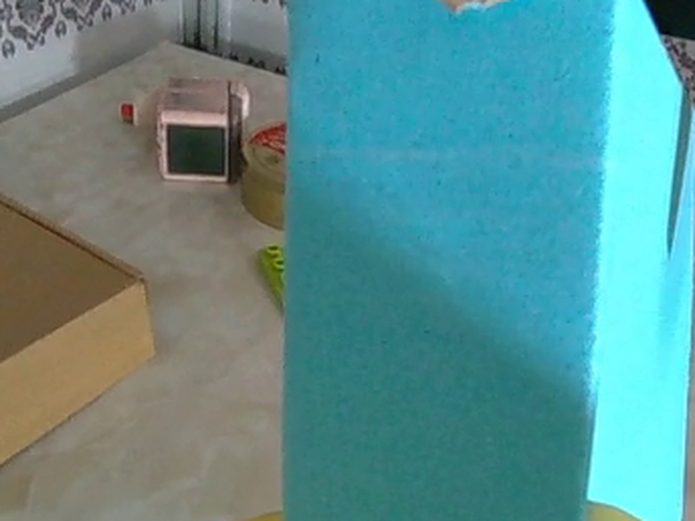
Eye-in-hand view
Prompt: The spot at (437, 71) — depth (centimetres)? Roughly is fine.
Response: The camera is 6 centimetres from the spot at (437, 71).

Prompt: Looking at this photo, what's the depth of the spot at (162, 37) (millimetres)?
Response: 844 millimetres from the camera.

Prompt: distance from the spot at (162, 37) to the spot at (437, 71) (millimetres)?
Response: Around 836 millimetres.

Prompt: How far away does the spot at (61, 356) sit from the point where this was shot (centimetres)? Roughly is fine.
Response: I'd say 39 centimetres.

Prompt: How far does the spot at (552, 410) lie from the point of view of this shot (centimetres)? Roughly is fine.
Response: 6 centimetres, roughly.

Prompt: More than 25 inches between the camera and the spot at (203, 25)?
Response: Yes.

